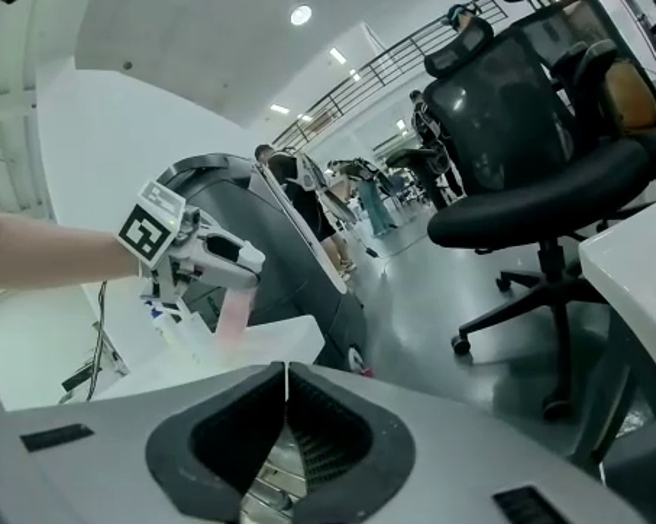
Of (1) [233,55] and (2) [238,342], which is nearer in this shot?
(2) [238,342]

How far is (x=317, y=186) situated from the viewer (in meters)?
2.017

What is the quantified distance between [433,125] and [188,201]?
3.414ft

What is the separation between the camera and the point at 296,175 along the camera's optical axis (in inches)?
77.91

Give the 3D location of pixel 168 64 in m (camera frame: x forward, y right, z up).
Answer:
(2.686, -2.996, 4.030)

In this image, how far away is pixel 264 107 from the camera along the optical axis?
16.583ft

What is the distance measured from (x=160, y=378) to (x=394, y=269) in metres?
1.771

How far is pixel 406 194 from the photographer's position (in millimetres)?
4883

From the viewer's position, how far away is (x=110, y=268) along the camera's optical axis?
19.3 cm

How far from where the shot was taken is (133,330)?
60.7 centimetres

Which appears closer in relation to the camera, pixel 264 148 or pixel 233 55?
pixel 264 148

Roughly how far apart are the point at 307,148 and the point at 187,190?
18.477ft

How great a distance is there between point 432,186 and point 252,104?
6222mm

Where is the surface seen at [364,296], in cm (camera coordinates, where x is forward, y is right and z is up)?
(169.0, 28.0, -26.1)

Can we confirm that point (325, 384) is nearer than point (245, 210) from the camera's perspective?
Yes

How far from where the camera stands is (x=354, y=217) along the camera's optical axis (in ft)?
7.297

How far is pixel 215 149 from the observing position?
7.439ft

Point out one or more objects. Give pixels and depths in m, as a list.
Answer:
- pink bottle (232,307): 0.308 m
